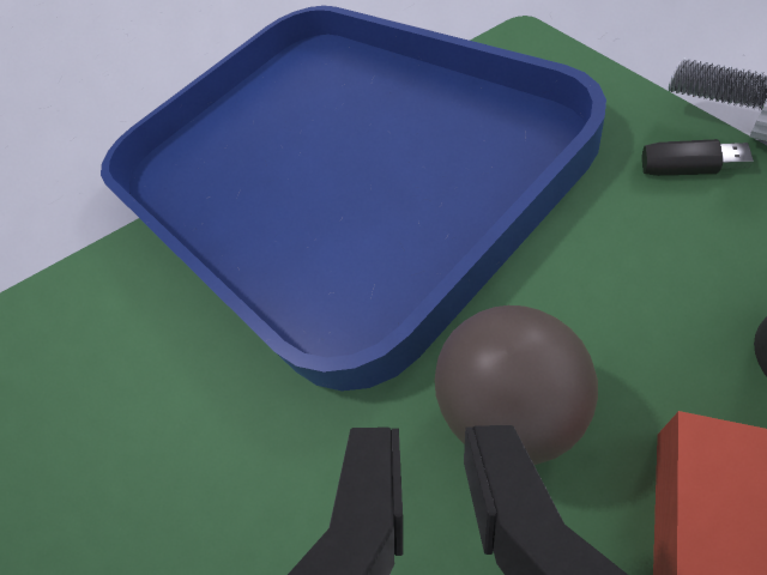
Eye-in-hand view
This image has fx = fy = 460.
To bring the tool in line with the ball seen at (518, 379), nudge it right.
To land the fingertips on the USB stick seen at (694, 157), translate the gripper 0.131 m right, 0.055 m up and 0.128 m forward.
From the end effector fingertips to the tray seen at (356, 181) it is 0.189 m.
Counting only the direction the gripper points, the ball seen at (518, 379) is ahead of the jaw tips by 0.025 m.
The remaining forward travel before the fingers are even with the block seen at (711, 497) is 0.008 m.
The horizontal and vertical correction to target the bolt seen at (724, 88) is 0.147 m right and 0.085 m up.
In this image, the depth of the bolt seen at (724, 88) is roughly 0.212 m.
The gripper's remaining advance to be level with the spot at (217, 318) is 0.131 m.
